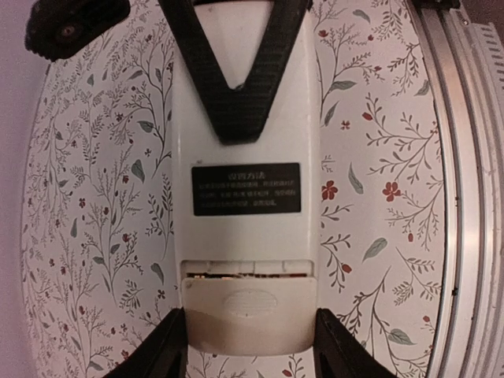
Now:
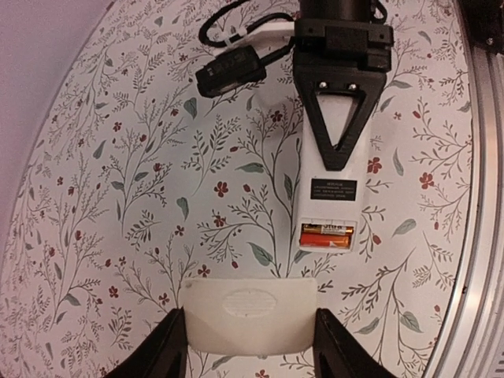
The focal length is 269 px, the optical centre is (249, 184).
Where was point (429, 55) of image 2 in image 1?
[370, 37]
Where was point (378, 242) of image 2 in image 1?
[348, 270]
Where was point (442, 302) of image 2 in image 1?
[430, 311]
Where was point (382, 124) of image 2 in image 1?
[329, 140]
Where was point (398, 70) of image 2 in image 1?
[338, 68]
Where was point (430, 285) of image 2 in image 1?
[414, 299]
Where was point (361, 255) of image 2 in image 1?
[333, 287]
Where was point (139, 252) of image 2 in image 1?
[135, 318]
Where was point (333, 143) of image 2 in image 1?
moved
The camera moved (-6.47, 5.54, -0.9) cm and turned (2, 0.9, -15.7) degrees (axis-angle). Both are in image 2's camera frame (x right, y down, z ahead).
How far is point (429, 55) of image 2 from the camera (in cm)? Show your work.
Match in image 1: (370, 37)
Lens distortion: too large to triangulate
Depth by eye ≈ 27.7 cm
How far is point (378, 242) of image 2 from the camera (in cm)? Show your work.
Match in image 1: (348, 270)
Lens distortion: too large to triangulate
Depth by eye ≈ 24.5 cm
